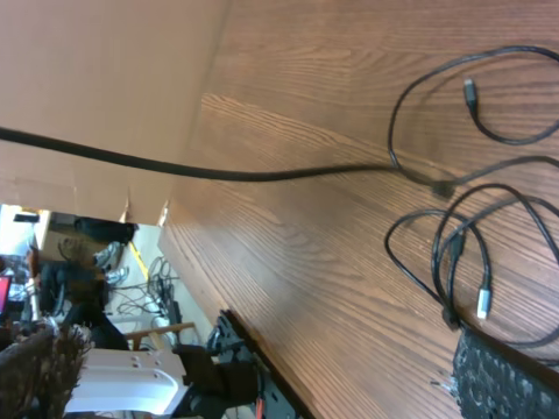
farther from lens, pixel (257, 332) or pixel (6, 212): pixel (6, 212)
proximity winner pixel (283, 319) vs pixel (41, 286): pixel (283, 319)
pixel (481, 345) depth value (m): 0.085
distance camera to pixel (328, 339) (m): 0.513
